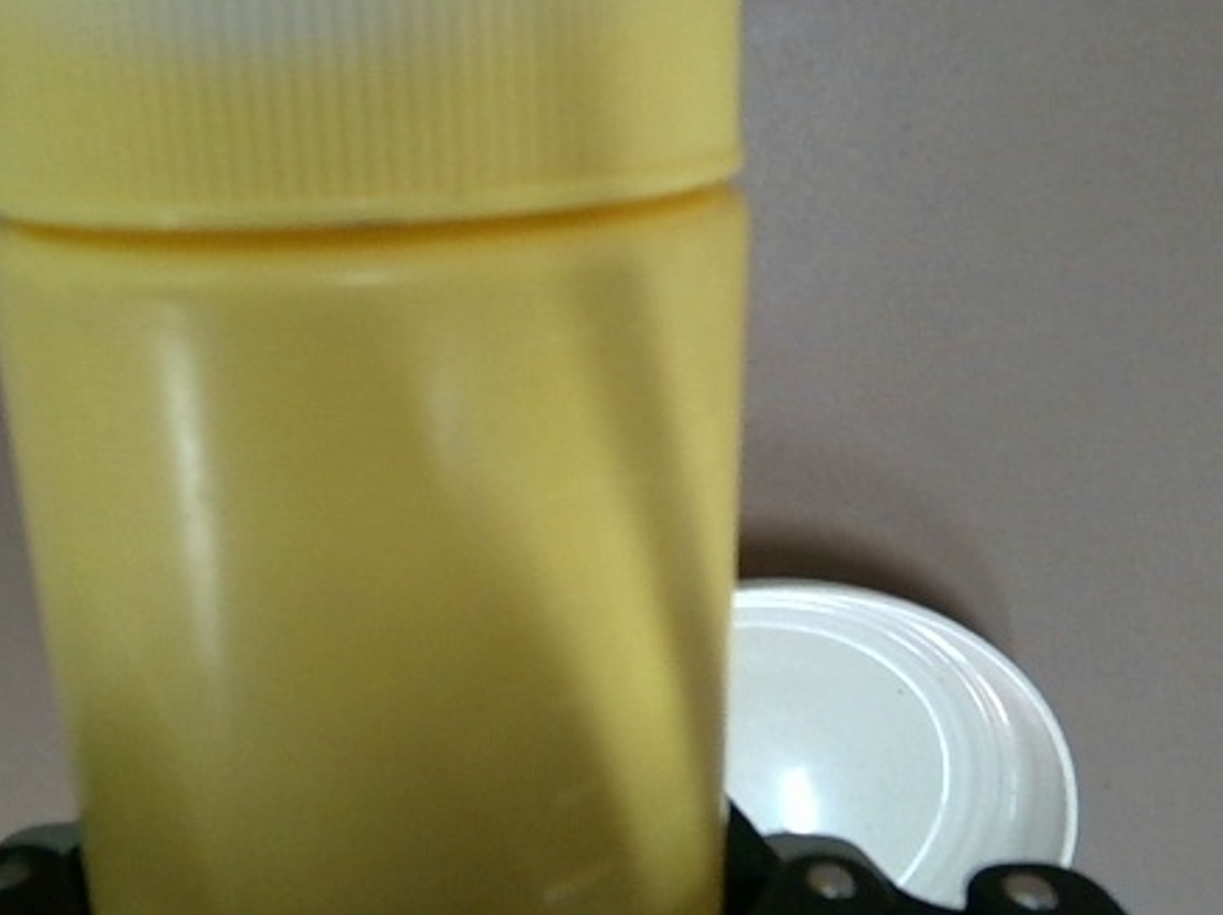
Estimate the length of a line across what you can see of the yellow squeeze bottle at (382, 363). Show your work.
True size ≈ 5.6 cm
Opposite edges: (1, 363), (740, 363)
Size in the image = 740 - 1 = 739 px
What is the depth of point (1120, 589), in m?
0.325
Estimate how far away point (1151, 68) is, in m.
0.267
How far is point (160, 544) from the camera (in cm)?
7.1
